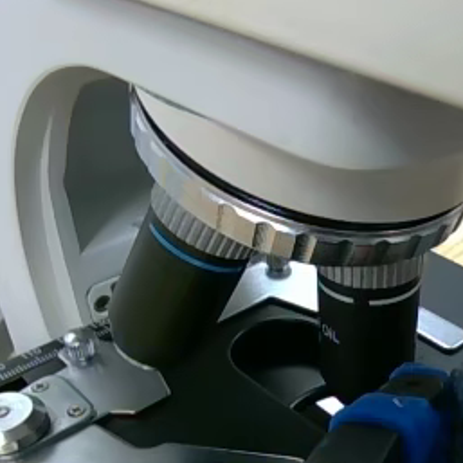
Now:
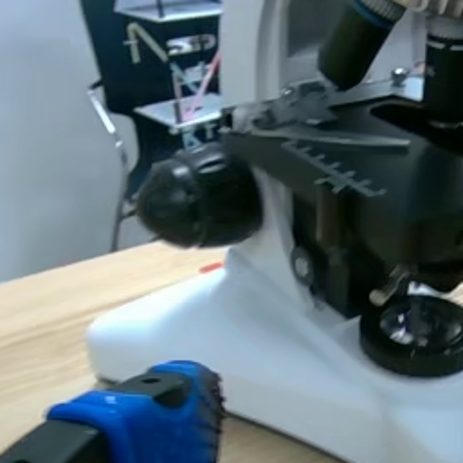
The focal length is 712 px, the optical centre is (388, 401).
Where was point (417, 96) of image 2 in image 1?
[309, 299]
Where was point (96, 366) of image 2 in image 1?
out of view
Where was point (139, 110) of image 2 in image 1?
out of view
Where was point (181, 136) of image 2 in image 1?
hidden
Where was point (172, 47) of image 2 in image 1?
hidden
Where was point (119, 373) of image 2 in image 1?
out of view
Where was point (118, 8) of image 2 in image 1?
out of view
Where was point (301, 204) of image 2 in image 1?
out of view
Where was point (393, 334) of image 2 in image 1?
out of view
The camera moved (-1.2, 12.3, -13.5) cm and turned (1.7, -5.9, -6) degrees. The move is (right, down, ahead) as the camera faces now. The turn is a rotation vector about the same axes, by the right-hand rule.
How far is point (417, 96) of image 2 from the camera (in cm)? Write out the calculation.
Match in image 1: (309, 299)
Lens distortion: small
Corrected for the turn = (309, 299) rotated by (-1.7, 5.9, 6) degrees = (393, 317)
Disparity in y = 317 − 96 = 221 px
Pixels from centre = 317 − 401 = -84 px
Depth = (focal length × move down − pixels from centre × move ahead) ÷ disparity = (712 × 12.3 − (-84) × (-13.5)) ÷ 221 = (8757.6 − 1134) ÷ 221 = 7623.6 ÷ 221 = 34.5 cm
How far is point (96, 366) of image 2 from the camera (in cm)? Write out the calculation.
Match in image 1: out of view, so can't triangulate
Depth by eye ≈ 43.6 cm
